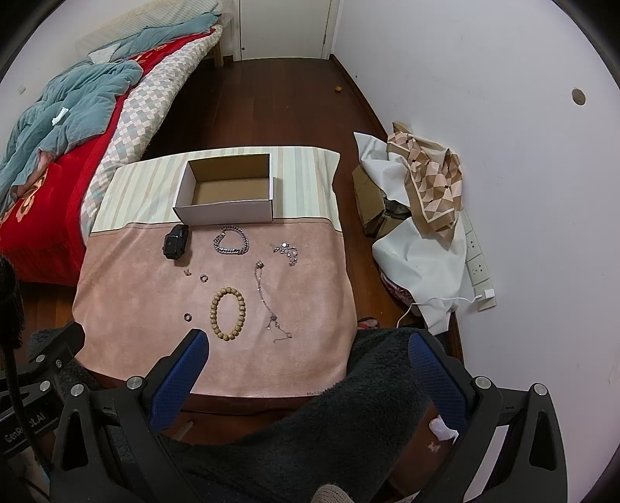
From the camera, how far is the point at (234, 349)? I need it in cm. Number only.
35.7
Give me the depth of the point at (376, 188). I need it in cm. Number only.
83.4
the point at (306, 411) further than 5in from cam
yes
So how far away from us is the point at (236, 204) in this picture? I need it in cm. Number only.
38.6
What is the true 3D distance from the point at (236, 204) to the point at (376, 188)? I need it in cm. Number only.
61.2
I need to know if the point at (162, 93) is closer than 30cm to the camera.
no
